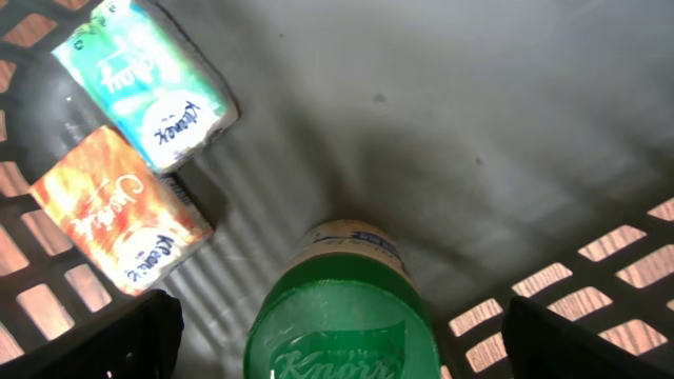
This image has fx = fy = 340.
Depth to the green Knorr bottle at pixel (339, 317), please. Use inches.
3.9 inches.
How far back is pixel (205, 55) relative to pixel (159, 307), as seen by the camera, in inches?
3.7 inches.
Tell me the distance from the camera to the basket at pixel (495, 96). Use inches.
6.9 inches.
Report the depth value at pixel (610, 304). Use inches.
7.2 inches.
Work out how far pixel (448, 299) is from the camera's viewpoint. Use inches.
7.5 inches.
